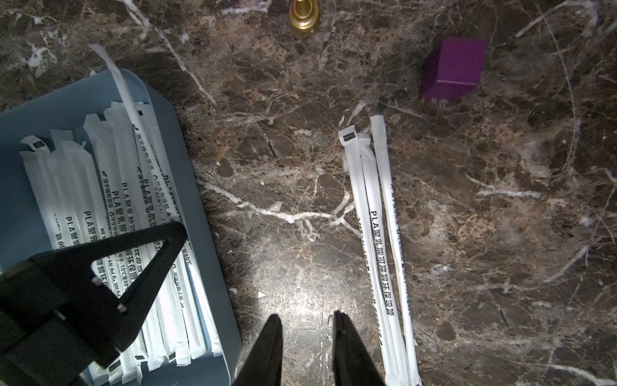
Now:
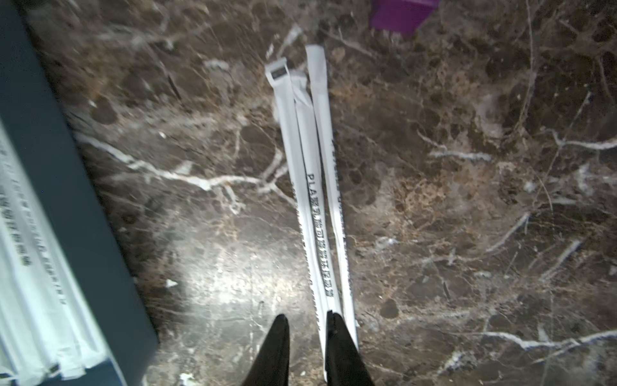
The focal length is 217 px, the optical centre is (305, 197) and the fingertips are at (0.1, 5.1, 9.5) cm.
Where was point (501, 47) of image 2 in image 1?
[541, 101]
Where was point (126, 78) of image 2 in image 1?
[241, 145]
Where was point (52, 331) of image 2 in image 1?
[174, 327]
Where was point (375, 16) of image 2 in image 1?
[426, 92]
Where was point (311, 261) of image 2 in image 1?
[374, 283]
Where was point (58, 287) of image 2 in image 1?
[180, 294]
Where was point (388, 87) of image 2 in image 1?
[437, 140]
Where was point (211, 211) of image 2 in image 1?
[294, 239]
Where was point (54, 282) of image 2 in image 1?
[178, 290]
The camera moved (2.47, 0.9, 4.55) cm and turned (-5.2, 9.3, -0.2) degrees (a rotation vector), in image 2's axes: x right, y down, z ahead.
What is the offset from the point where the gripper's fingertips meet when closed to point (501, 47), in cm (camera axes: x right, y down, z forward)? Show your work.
In image 1: (541, 101)
Lens distortion: small
With the camera's turn undone = (541, 101) rotated by (5.2, -9.3, 0.2) degrees = (483, 93)
Parallax in y = 93 - 47 = 46 px
Pixels from centre = 93 - 197 = -104 px
Depth = (focal length · move down - pixels from centre · move ahead) / parallax = (217 · 0.9 - (-104) · 4.55) / 46 = (195.3 - (-473.2)) / 46 = 668.5 / 46 = 14.5 cm
Right of the camera ≈ 13.2 cm
Down from the camera ≈ -9.4 cm
From the fingertips = (right, down, depth) - fingertips = (13.2, -9.4, 14.5) - (0.1, 5.1, 9.5) = (13.1, -14.5, 5.0) cm
Between the fingers? no
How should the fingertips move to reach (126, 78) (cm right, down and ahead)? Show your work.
In image 1: (241, 145)
Lens distortion: small
With the camera's turn undone = (241, 145) rotated by (5.2, -9.3, 0.2) degrees = (198, 119)
Parallax in x = 198 - 126 = 72 px
Pixels from centre = 198 - 305 = -107 px
Depth = (focal length · move right - pixels from centre · move ahead) / parallax = (217 · 2.47 - (-107) · 4.55) / 72 = (535.99 - (-486.85)) / 72 = 1022.84 / 72 = 14.2 cm
Right of the camera ≈ -11.7 cm
Down from the camera ≈ -7.4 cm
From the fingertips = (right, down, depth) - fingertips = (-11.7, -7.4, 14.2) - (0.1, 5.1, 9.5) = (-11.8, -12.5, 4.7) cm
Between the fingers? no
